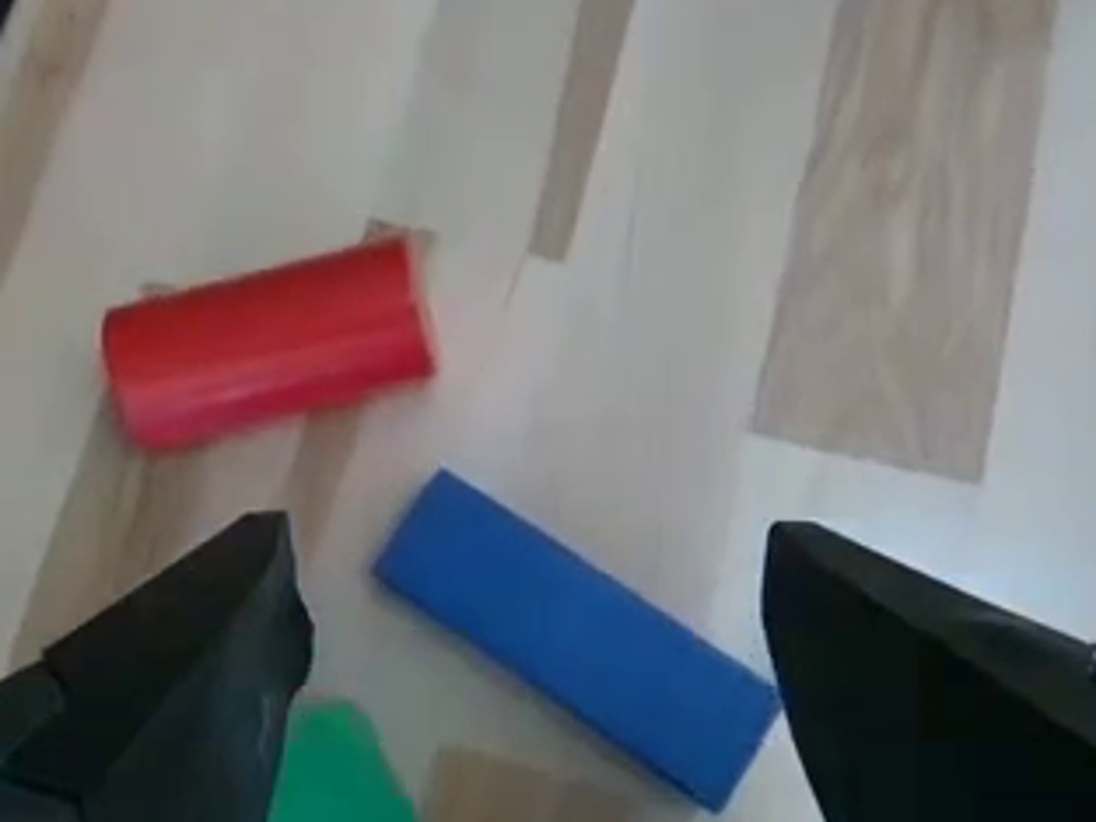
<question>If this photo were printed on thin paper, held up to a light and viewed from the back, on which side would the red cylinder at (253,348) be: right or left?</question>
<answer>right</answer>
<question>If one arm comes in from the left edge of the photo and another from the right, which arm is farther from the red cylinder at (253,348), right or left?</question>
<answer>right</answer>
